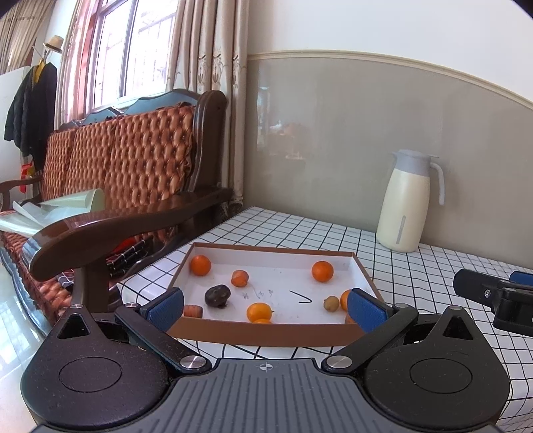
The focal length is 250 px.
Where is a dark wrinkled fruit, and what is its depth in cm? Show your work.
Location: (217, 295)
Edge pixels: (204, 296), (230, 296)
Apparent size = 230 - 204 = 26 px
True size ≈ 4.0 cm
Depth = focal length · true size / apparent size = 250 · 4.0 / 26 = 38.5 cm
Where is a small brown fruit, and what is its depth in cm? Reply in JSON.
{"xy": [332, 302], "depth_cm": 38.0}
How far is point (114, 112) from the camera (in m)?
0.928
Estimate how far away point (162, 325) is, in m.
0.104
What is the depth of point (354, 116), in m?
0.668
